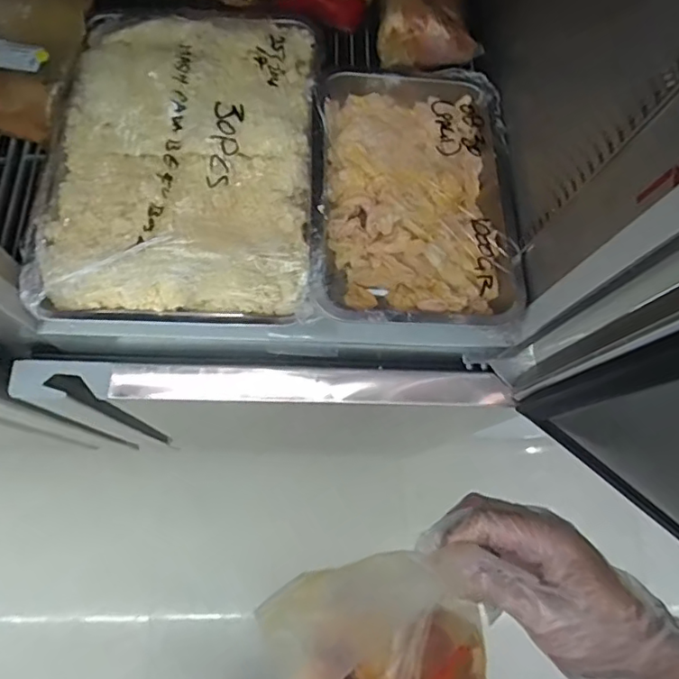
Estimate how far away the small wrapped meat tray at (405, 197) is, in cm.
60.5
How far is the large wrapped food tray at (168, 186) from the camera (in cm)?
59.0
